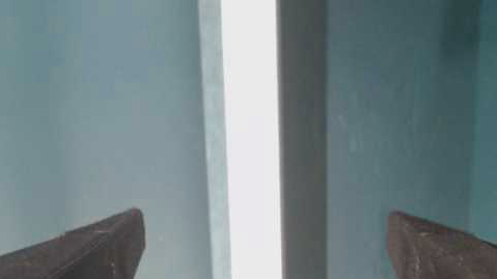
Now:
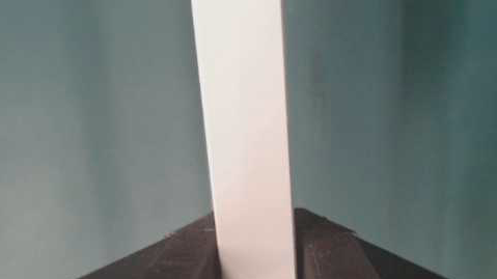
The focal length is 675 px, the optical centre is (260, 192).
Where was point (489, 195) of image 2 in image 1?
out of view
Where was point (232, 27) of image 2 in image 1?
moved
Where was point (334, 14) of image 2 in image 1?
[420, 161]
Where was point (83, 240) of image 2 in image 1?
out of view
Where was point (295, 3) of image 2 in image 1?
[359, 144]
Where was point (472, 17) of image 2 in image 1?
out of view
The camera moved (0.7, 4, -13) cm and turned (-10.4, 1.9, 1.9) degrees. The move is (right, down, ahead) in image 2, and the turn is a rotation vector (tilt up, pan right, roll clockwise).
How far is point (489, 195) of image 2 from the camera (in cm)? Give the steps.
Match in image 1: out of view, so can't triangulate
Depth ≈ 39.9 cm
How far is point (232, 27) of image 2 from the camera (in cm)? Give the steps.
Match in image 1: it moved, so can't triangulate
Depth ≈ 11.1 cm
